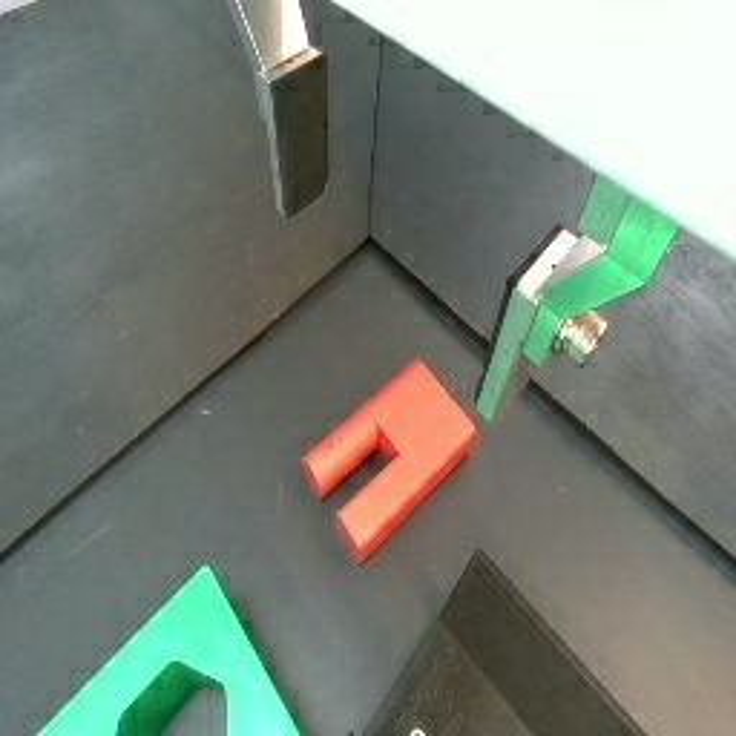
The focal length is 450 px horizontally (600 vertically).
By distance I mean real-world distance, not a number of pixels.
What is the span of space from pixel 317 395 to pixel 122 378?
13.6 cm

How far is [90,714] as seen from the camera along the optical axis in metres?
0.200

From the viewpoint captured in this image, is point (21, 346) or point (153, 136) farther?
point (153, 136)

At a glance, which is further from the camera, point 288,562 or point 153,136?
point 153,136

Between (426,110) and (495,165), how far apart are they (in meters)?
0.073

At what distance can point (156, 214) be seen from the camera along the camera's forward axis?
0.314 meters

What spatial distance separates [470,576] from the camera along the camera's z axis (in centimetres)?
24.9

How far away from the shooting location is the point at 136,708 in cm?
20.8

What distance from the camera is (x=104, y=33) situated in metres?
0.294

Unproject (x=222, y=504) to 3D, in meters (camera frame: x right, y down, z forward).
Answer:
(-0.091, 0.067, 0.300)

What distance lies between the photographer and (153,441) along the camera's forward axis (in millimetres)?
321

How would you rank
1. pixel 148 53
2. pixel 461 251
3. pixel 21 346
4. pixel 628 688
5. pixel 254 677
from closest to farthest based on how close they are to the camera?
pixel 254 677, pixel 628 688, pixel 21 346, pixel 148 53, pixel 461 251

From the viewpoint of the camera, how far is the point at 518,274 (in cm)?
11.2

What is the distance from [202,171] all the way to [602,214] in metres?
0.296

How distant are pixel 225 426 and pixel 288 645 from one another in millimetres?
125

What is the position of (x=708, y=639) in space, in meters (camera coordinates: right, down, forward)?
(0.204, 0.118, 0.261)

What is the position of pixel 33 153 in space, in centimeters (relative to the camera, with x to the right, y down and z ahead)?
(-20.2, -10.1, 27.6)

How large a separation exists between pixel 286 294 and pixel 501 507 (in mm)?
204

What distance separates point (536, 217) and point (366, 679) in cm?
26.4

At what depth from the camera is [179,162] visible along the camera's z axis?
32.0 cm

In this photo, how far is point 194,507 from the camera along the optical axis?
0.298 m

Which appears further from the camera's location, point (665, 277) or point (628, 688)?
point (665, 277)

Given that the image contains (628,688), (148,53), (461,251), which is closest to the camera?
(628,688)
